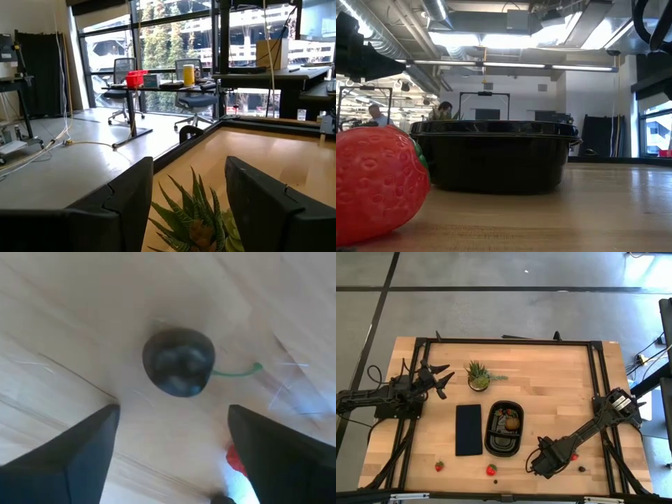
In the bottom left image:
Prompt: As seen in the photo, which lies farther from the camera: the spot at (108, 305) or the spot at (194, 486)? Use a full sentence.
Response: Between the spot at (108, 305) and the spot at (194, 486), the greater distance from the camera belongs to the spot at (194, 486).

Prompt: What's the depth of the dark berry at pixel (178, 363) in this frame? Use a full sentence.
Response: Along the camera's viewing axis, the dark berry at pixel (178, 363) is 8.6 cm out.

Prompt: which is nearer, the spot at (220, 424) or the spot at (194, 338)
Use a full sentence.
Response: Between the spot at (220, 424) and the spot at (194, 338), the one more in the foreground is the spot at (194, 338).

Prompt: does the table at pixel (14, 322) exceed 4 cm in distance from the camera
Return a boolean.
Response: True

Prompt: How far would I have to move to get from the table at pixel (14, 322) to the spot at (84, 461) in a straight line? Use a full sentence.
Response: distance from the table at pixel (14, 322) to the spot at (84, 461) is roughly 5.5 cm

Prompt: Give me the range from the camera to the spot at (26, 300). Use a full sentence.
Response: The spot at (26, 300) lies at roughly 7.4 cm from the camera.

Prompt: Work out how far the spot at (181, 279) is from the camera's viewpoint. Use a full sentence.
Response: The spot at (181, 279) lies at roughly 8.0 cm from the camera.

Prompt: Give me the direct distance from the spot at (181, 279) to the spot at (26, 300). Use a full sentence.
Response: The direct distance between the spot at (181, 279) and the spot at (26, 300) works out to 5.4 cm.

